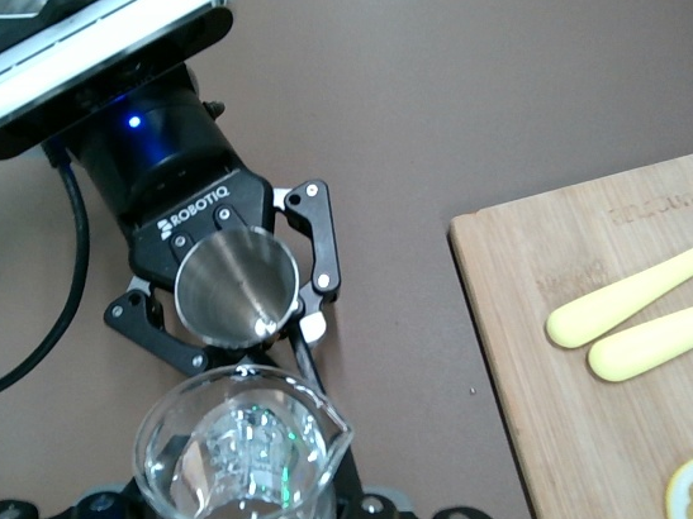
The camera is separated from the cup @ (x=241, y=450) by 4.9 inches.
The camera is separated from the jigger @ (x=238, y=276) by 7.6 inches.
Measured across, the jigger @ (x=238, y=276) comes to 1.9 inches.
